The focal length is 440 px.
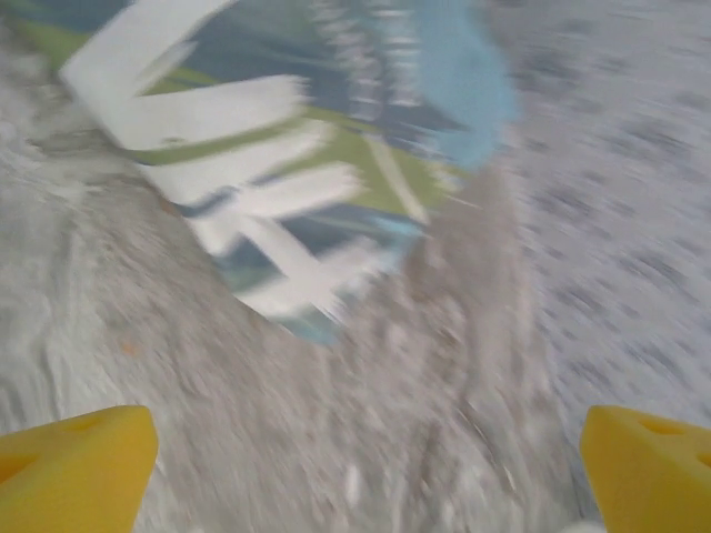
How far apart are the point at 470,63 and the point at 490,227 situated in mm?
145

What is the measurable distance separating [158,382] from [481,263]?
26.6 centimetres

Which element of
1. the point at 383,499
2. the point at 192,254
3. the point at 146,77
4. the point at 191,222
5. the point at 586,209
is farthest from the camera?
the point at 586,209

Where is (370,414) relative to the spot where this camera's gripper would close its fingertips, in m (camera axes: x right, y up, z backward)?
(0.006, -0.071, -0.220)

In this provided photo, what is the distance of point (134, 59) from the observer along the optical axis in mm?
155

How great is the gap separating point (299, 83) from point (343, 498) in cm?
27.3

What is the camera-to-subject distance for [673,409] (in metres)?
0.450

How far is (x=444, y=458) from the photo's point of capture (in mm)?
389

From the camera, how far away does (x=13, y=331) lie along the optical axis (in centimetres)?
16.7

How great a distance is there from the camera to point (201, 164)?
6.94 inches

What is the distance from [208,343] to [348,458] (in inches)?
5.70

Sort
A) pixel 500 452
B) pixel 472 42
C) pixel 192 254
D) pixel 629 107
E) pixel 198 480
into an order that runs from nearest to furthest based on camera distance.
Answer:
pixel 192 254, pixel 198 480, pixel 472 42, pixel 629 107, pixel 500 452

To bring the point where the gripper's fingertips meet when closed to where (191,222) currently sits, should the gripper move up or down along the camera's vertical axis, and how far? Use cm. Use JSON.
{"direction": "up", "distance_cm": 5.4}

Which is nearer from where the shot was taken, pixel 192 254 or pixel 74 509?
pixel 74 509

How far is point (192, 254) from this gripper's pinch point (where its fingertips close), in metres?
0.147

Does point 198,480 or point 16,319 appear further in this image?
point 198,480

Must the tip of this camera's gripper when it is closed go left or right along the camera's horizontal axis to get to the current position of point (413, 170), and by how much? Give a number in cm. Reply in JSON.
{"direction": "right", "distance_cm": 3.0}

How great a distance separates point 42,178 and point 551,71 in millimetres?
327

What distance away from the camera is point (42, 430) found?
78 mm

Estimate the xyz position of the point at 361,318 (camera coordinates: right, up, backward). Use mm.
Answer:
(0, -34, -289)

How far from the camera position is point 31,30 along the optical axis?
0.146 m

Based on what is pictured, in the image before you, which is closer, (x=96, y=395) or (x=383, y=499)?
(x=96, y=395)

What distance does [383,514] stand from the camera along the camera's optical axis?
1.129 feet

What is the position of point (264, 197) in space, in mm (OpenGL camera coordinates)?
(-46, 34, -209)

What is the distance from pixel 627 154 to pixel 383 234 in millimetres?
210

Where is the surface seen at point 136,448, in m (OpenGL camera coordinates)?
(-0.046, -0.037, -0.088)

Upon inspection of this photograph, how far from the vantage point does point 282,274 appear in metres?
0.214
